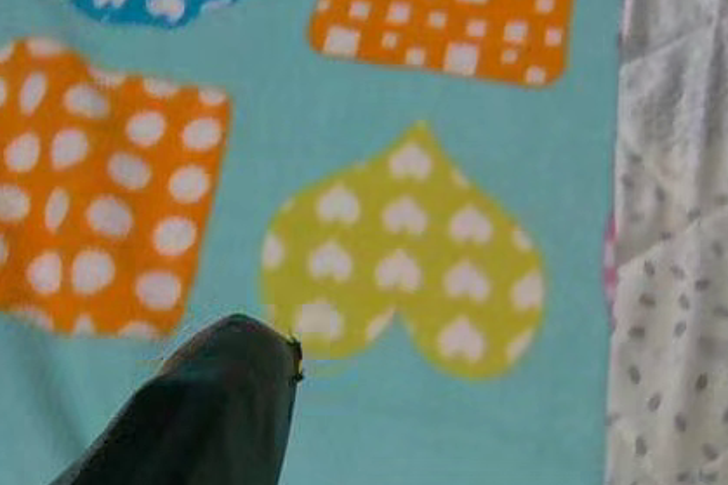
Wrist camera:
Prompt: Along the viewing direction, how far away is the yellow heart seen at (393, 235)?
[A] 20.9 inches
[B] 12.9 inches
Response: B

Prompt: the yellow heart seen at (393, 235) how wide
[A] 9.6 inches
[B] 4.8 inches
Response: B

